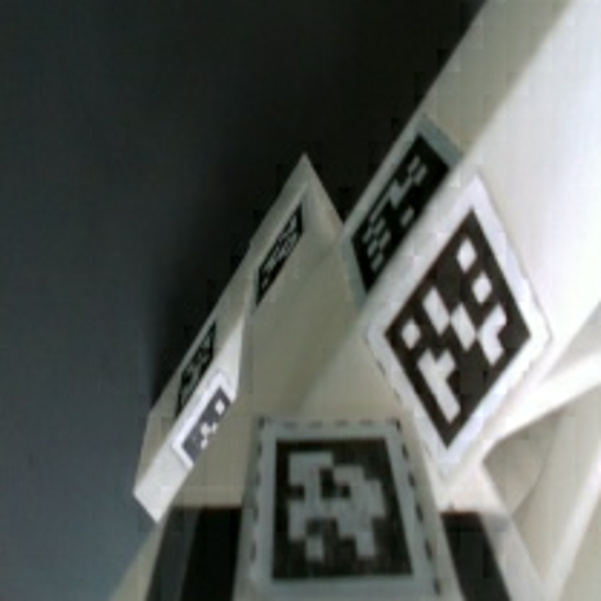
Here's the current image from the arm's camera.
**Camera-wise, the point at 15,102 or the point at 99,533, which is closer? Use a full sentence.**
Measured from the camera, the closer of the point at 15,102 and the point at 99,533 is the point at 15,102.

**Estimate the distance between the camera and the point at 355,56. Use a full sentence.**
From the viewpoint of this photo, the point at 355,56 is 17 centimetres away.

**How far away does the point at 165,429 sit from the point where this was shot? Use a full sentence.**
From the lens, the point at 165,429 is about 15 centimetres away.

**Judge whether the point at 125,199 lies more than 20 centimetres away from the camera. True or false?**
false

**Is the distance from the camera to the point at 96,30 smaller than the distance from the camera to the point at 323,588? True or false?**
false

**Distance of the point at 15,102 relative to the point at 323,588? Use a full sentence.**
Between the point at 323,588 and the point at 15,102, the distance is 16 centimetres.

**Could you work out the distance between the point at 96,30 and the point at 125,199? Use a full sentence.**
Between the point at 96,30 and the point at 125,199, the distance is 3 centimetres.

